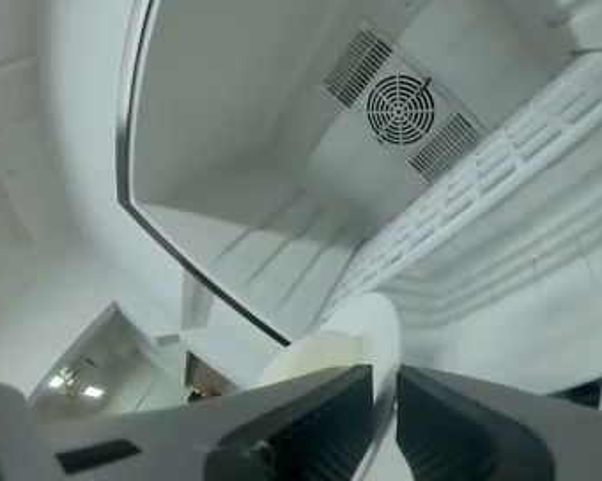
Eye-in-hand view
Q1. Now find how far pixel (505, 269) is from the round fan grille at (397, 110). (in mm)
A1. roughly 254mm

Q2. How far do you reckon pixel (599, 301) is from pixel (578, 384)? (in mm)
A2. roughly 80mm

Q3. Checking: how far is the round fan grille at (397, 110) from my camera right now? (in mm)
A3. roughly 274mm

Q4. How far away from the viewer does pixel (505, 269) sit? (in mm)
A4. roughly 286mm

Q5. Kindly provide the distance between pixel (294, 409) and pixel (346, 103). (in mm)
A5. roughly 327mm

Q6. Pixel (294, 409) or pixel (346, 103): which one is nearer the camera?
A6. pixel (294, 409)

